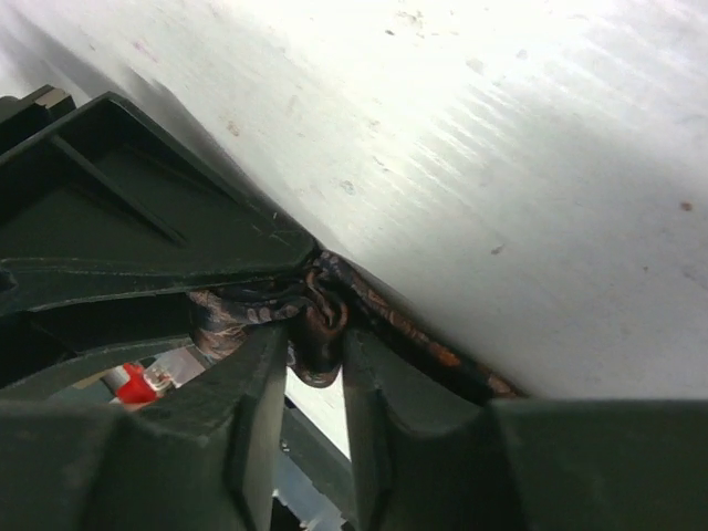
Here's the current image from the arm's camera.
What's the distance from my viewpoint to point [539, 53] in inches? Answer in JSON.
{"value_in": 2.6}

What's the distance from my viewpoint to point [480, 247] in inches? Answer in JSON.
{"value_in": 3.8}

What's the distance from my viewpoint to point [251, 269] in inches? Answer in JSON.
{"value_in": 5.3}

